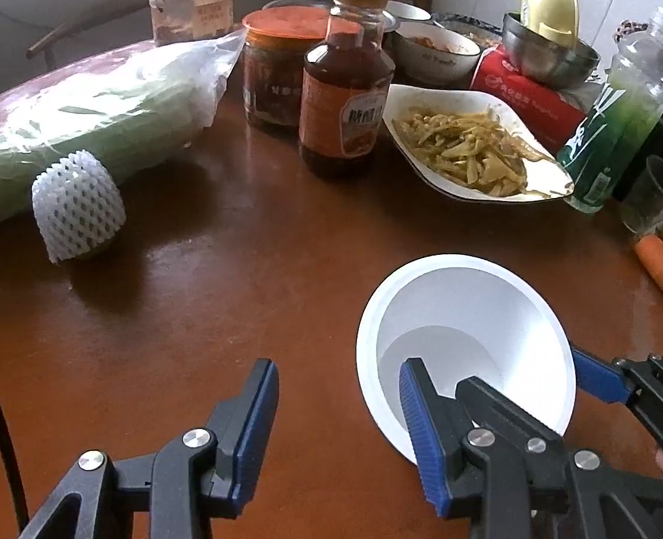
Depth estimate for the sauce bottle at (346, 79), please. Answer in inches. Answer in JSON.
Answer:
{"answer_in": 8.3}
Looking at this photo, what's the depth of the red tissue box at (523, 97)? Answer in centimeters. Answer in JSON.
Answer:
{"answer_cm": 31.5}
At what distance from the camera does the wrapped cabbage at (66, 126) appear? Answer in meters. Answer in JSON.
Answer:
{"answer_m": 0.188}
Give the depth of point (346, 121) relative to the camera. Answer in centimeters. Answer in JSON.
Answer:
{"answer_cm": 23.2}
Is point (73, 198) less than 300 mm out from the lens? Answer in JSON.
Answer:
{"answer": true}
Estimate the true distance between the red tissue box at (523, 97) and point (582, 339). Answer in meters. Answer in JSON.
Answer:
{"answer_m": 0.254}
